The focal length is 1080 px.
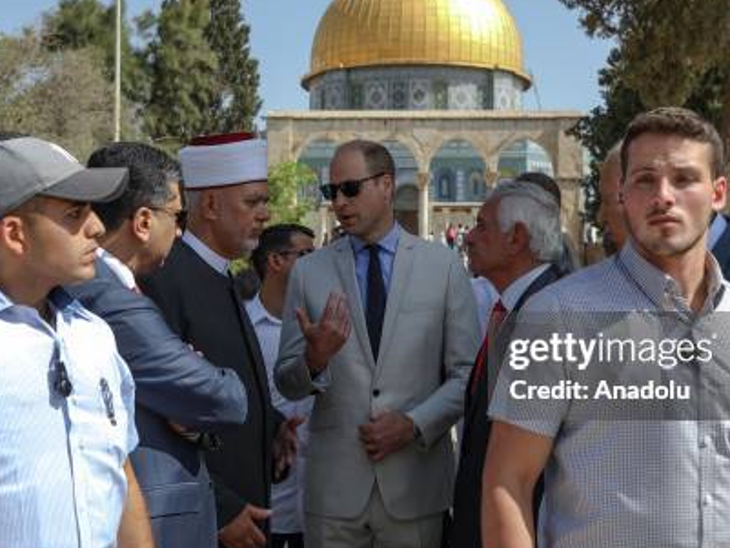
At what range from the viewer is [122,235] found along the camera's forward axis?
327 centimetres

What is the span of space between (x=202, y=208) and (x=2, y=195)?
1526 mm

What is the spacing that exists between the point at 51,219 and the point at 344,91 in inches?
2049

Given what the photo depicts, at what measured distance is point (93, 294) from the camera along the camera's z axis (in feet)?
9.33

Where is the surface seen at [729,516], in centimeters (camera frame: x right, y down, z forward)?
(75, 50, 220)

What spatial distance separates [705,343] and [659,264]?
0.20 metres

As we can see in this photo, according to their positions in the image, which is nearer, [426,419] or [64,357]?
[64,357]

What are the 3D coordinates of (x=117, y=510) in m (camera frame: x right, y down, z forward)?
(-0.54, 0.52, 2.40)

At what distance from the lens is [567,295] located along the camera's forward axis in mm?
2312

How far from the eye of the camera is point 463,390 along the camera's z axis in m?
4.02

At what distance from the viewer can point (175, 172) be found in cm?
339

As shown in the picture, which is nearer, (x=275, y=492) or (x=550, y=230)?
(x=550, y=230)

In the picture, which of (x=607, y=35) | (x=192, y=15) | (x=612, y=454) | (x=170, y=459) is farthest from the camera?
(x=192, y=15)

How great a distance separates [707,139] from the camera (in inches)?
91.3

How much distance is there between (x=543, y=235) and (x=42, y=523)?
2.19 meters

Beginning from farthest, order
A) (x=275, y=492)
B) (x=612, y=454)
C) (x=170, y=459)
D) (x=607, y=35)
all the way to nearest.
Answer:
(x=607, y=35) → (x=275, y=492) → (x=170, y=459) → (x=612, y=454)

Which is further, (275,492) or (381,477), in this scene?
(275,492)

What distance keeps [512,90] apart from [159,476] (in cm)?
5456

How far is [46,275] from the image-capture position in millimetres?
2321

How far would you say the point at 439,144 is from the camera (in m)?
48.8

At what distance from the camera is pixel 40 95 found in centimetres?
2673

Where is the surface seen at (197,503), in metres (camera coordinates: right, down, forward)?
(-0.48, 0.66, 3.15)

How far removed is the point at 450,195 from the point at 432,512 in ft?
167
